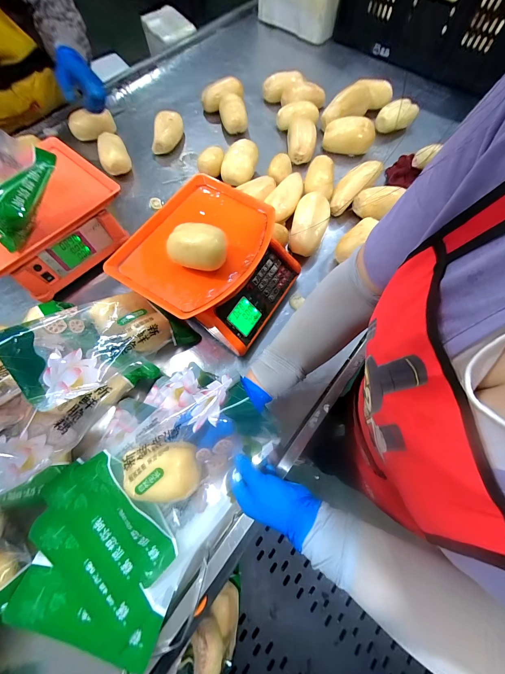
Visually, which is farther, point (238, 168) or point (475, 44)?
point (475, 44)

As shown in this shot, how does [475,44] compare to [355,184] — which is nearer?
[355,184]

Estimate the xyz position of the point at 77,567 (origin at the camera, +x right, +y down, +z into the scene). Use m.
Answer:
(-0.249, 0.328, 0.377)

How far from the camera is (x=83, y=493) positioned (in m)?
0.407

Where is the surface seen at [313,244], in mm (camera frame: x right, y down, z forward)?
(138, -209, 601)

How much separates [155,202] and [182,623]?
82.0 centimetres

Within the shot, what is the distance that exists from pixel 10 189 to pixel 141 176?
367mm

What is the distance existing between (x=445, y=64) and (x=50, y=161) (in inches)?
48.20

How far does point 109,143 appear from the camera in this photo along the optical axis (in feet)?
2.275

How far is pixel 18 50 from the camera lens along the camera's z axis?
2.144ft

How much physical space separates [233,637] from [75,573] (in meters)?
0.331

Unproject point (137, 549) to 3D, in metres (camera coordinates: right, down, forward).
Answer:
(-0.168, 0.310, 0.386)

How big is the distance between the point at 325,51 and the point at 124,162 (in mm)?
1019

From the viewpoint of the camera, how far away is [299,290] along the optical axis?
58.5 centimetres

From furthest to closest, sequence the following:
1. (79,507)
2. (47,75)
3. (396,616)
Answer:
1. (47,75)
2. (79,507)
3. (396,616)

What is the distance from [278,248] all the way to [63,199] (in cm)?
44.1

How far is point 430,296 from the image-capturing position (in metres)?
0.208

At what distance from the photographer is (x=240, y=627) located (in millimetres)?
537

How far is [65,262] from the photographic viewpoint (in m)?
0.554

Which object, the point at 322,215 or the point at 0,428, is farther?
the point at 322,215

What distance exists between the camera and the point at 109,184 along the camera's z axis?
541 mm

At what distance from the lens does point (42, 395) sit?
0.365 m

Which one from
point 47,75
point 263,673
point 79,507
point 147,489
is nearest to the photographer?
point 147,489
